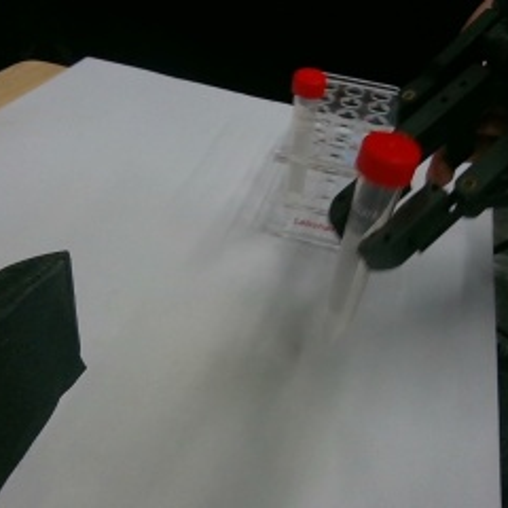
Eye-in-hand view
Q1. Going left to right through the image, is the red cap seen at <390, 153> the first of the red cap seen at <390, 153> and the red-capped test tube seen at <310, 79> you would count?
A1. No

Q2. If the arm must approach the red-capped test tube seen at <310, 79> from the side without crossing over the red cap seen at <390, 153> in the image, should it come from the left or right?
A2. Left

